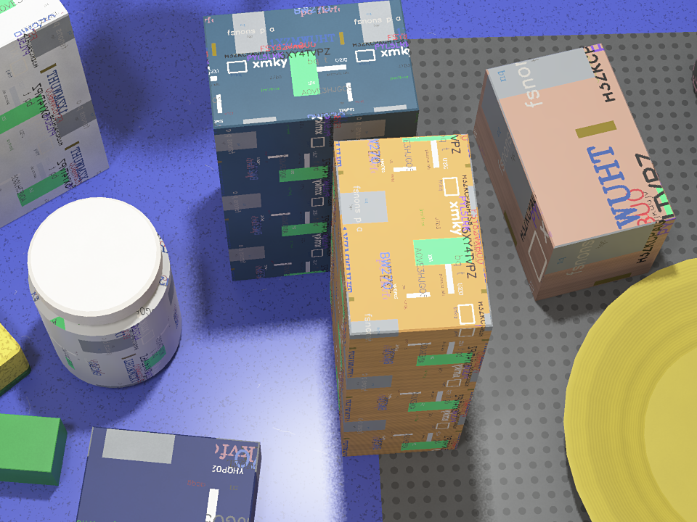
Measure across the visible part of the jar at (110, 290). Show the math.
Actual span ≈ 7.0 cm
Endpoints: (41, 318), (170, 266)
Span in pixels = √((170 − 41)² + (318 − 266)²) = 139 px
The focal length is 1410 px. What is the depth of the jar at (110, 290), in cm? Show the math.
Distance from the camera = focal length × actual span / span in pixels = 1410 × 7.0 / 139 = 71.0 cm
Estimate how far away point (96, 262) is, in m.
0.704
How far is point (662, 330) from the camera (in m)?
0.794
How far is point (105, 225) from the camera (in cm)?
71.3
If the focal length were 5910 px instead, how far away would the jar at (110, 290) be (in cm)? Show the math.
Distance from the camera = focal length × actual span / span in pixels = 5910 × 7.0 / 139 = 297.6 cm
